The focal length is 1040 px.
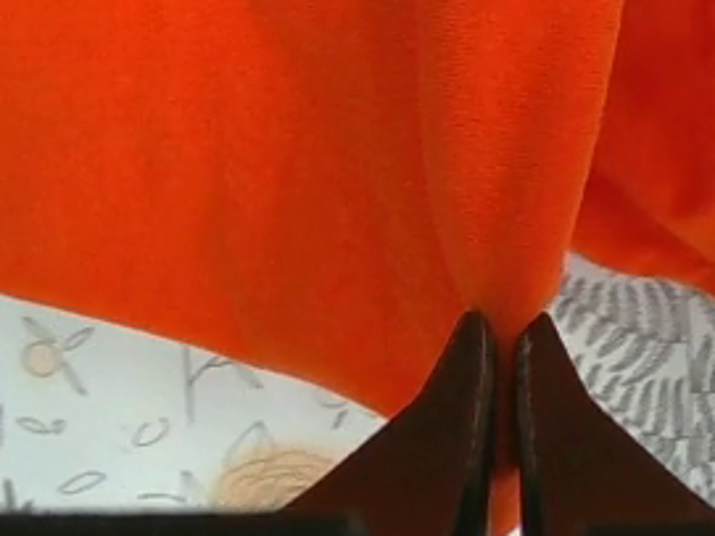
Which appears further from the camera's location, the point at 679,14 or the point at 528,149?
the point at 679,14

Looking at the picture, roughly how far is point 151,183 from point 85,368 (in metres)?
0.09

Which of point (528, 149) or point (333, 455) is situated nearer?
point (528, 149)

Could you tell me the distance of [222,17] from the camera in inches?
7.55

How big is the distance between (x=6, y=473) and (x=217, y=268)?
12.1cm

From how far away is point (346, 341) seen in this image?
195 millimetres

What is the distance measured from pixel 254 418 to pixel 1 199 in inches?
3.47

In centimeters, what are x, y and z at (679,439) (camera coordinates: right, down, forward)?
(8.0, 4.3, 25.3)

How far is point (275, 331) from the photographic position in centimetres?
20.3

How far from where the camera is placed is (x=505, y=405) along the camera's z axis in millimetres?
107

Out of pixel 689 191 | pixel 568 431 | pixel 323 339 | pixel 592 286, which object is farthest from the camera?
pixel 592 286

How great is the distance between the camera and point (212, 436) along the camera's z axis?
27.9 centimetres

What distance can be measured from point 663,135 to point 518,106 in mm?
93

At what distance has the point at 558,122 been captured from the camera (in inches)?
5.31

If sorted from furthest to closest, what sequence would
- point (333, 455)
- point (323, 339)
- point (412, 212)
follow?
1. point (333, 455)
2. point (323, 339)
3. point (412, 212)

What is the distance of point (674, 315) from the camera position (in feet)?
0.81

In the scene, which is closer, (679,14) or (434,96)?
(434,96)

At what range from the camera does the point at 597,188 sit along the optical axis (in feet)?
0.73

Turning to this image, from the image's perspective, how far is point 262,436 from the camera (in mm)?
276

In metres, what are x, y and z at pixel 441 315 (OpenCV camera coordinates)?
(0.014, 0.008, 0.174)

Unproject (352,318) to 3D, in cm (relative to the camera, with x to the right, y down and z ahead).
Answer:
(0.0, 0.9, 19.3)

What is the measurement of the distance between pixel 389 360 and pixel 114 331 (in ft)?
0.35
